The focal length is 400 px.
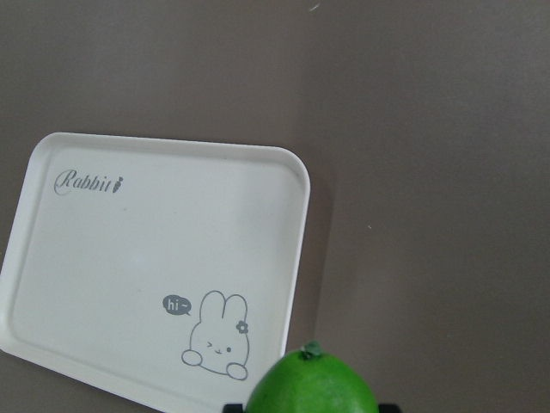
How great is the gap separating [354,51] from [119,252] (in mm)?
272

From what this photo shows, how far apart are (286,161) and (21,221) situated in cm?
29.1

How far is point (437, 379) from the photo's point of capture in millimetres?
263

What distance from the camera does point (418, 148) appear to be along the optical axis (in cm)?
29.4

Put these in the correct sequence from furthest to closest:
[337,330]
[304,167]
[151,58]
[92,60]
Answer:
1. [92,60]
2. [151,58]
3. [304,167]
4. [337,330]

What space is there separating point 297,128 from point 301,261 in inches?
4.32

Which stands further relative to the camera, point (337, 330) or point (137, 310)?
point (137, 310)

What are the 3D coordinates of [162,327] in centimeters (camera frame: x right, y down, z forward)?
(-9.6, 10.3, 33.6)

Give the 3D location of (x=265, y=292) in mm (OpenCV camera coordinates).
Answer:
(-9, 68, 312)

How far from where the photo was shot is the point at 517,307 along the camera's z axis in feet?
0.836

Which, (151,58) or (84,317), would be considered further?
(151,58)

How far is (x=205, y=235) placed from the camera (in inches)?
13.35

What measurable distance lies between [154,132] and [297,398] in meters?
0.304

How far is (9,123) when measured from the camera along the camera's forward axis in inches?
17.80

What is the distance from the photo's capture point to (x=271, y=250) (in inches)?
12.46

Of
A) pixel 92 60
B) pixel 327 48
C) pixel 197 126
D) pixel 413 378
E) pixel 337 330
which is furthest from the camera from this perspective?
pixel 92 60

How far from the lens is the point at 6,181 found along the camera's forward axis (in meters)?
0.436

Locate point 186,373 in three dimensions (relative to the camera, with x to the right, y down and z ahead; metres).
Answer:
(-0.072, 0.136, 0.321)

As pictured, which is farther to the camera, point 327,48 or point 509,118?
point 327,48

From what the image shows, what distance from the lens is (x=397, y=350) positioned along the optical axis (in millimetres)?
274

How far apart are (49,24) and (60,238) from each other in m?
0.257

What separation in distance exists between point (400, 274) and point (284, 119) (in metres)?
0.156

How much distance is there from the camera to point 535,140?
26.8 centimetres
